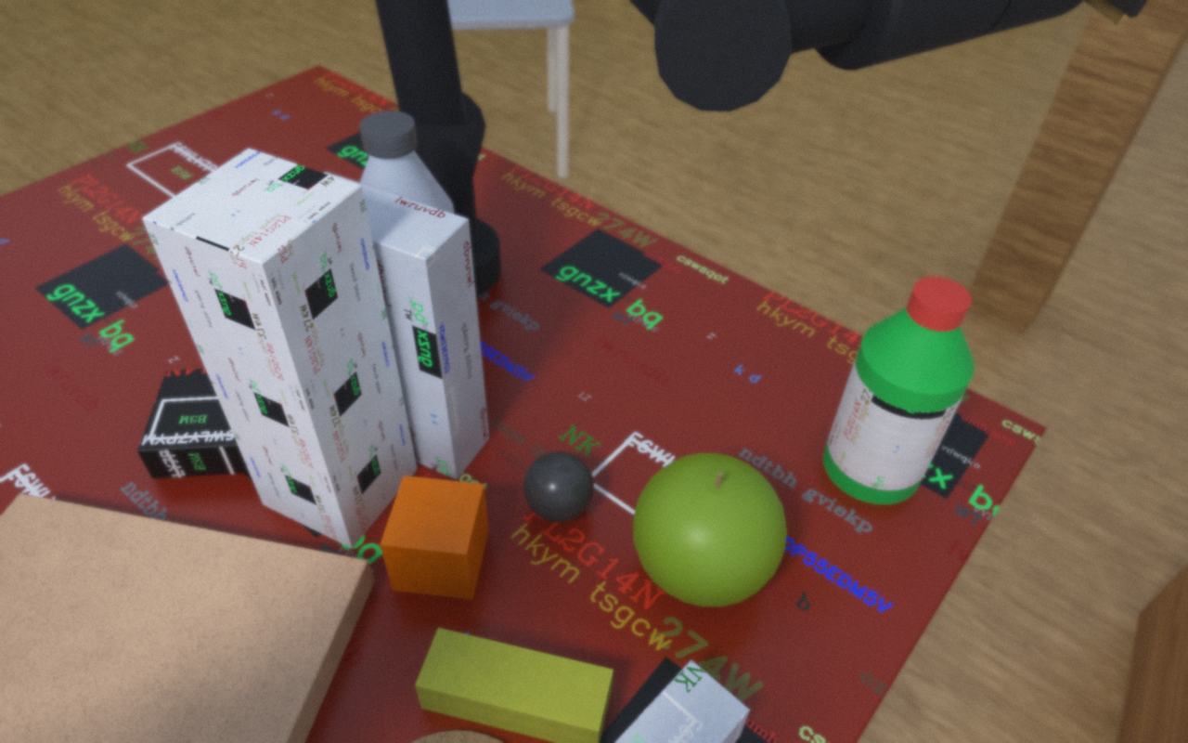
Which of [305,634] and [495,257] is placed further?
[495,257]

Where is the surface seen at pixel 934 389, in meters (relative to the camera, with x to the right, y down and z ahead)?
(0.185, 0.010, 0.463)

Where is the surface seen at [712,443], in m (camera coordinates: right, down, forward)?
(0.079, 0.048, 0.567)

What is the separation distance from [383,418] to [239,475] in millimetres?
124

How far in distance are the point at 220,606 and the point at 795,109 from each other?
2.62 metres

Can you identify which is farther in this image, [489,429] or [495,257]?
[495,257]

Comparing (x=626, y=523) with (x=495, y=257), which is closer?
(x=626, y=523)

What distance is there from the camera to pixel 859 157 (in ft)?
8.31

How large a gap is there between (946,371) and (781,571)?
14.8 cm

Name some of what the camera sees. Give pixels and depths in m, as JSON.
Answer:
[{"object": "box", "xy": [292, 335], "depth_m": 0.386}, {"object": "block", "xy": [436, 537], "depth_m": 0.456}]

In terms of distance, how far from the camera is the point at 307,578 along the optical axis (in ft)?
1.52

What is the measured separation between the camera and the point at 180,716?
1.338ft

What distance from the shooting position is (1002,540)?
5.223 ft

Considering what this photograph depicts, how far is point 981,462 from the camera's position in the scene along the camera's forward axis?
0.56 meters

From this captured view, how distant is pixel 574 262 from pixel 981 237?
1.90 metres

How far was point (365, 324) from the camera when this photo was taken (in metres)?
0.43

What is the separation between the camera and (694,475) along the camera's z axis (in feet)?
1.48

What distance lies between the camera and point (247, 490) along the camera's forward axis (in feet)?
1.74
